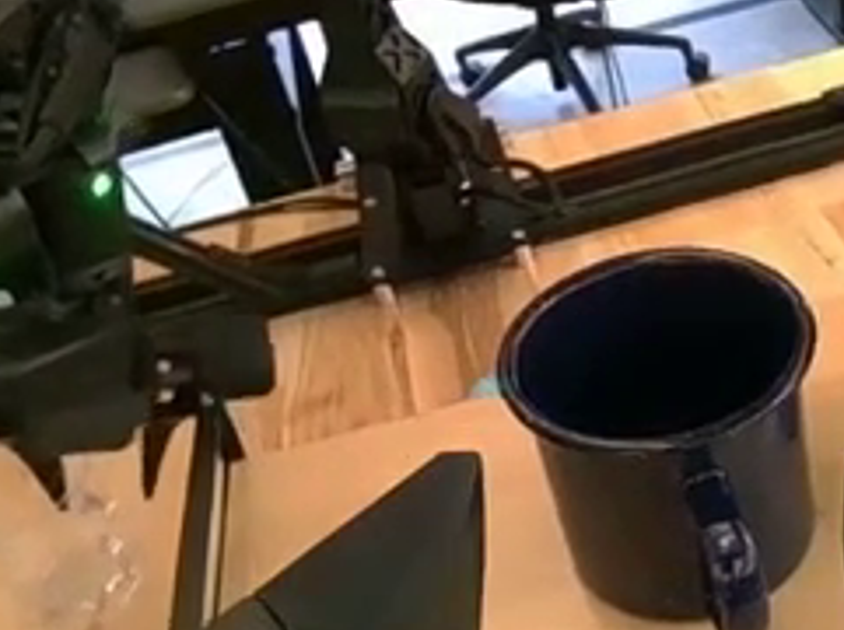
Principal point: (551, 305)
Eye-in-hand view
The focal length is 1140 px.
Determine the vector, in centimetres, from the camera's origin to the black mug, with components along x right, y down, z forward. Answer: (3.2, 2.0, 41.5)
